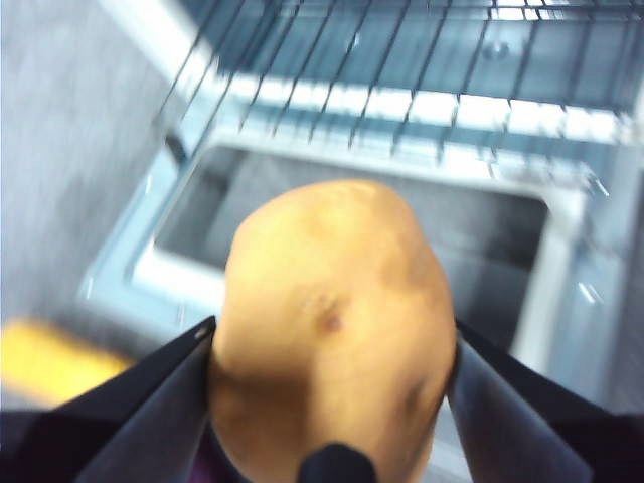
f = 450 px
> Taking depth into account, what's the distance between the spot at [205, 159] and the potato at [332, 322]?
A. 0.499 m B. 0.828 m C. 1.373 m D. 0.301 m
D
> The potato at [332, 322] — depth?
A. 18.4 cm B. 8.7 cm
B
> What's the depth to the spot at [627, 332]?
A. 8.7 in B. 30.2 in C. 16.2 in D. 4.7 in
A
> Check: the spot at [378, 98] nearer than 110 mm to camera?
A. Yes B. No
B
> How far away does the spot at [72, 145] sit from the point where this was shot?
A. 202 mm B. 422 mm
B
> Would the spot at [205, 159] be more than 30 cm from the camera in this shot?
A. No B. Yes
B
